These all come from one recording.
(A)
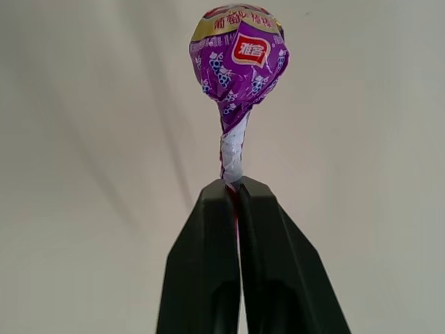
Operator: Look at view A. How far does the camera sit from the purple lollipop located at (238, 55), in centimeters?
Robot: 8.5
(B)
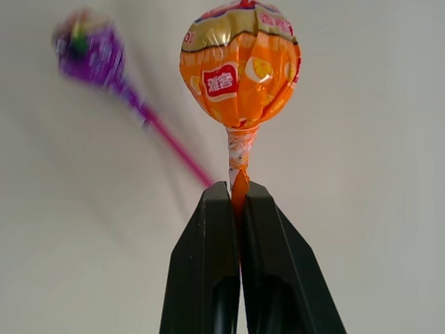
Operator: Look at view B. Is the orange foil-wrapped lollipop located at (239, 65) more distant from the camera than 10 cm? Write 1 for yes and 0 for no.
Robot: 0
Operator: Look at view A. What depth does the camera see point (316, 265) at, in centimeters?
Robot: 6.7
